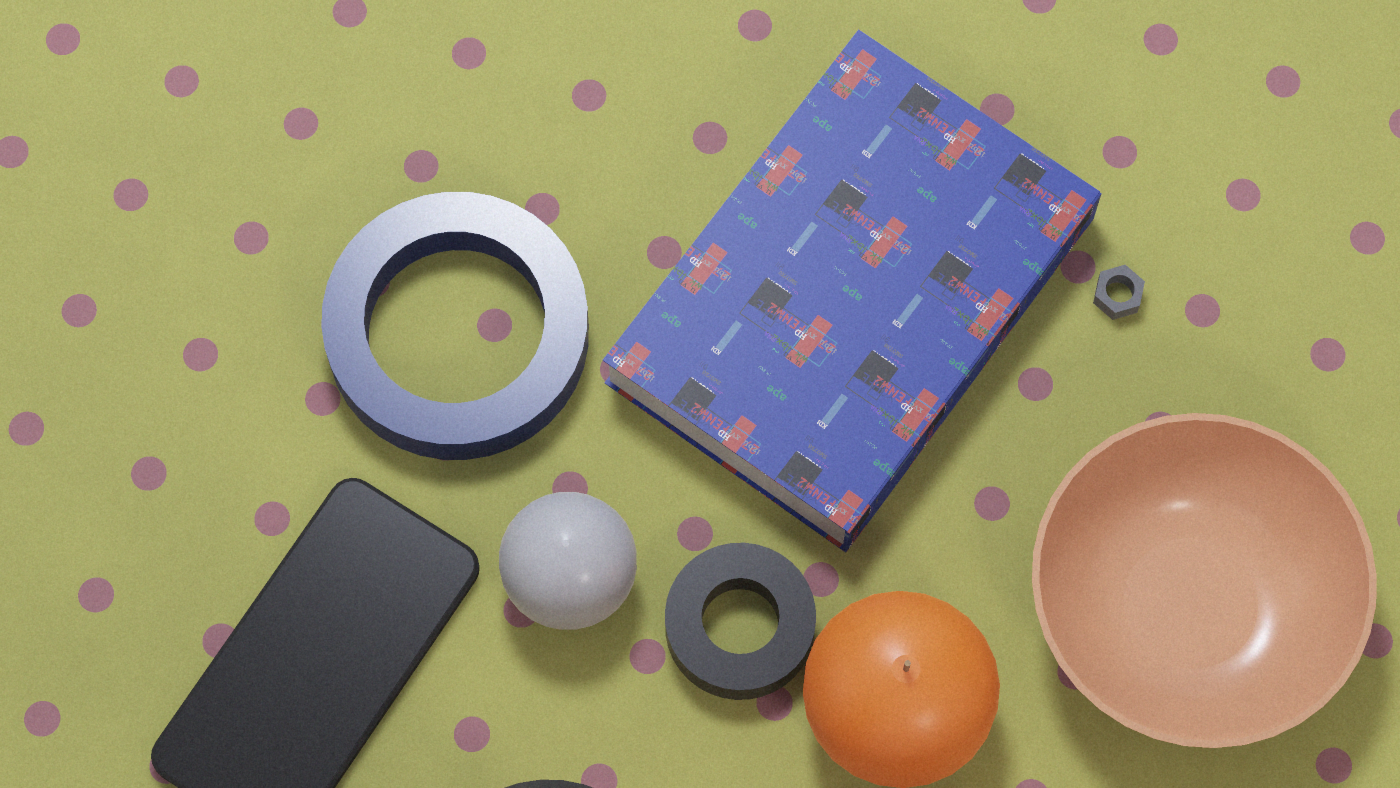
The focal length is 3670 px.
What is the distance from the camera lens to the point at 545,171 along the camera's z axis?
62.37 inches

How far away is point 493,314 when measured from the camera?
1.565 m

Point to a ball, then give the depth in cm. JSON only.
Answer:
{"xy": [567, 560], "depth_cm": 147.6}

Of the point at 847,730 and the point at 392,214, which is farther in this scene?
the point at 392,214

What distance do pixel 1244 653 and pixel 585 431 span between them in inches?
11.43

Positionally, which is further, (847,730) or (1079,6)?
(1079,6)

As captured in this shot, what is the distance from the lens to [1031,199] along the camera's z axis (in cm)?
154.6

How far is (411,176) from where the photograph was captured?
5.195 feet

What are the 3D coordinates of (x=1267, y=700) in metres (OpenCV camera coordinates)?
(0.232, 0.125, 1.498)

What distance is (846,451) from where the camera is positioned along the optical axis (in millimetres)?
1513

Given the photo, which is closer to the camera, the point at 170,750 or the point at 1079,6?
the point at 170,750

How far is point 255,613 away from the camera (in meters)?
1.518

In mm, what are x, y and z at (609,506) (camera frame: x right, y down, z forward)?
(-37, 46, 1501)

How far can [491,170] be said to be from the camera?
1.584 meters

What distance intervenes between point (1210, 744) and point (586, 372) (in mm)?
307

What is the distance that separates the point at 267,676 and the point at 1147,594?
1.200ft

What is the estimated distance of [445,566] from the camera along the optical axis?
1524mm

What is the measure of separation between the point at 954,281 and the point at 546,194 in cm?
18.3
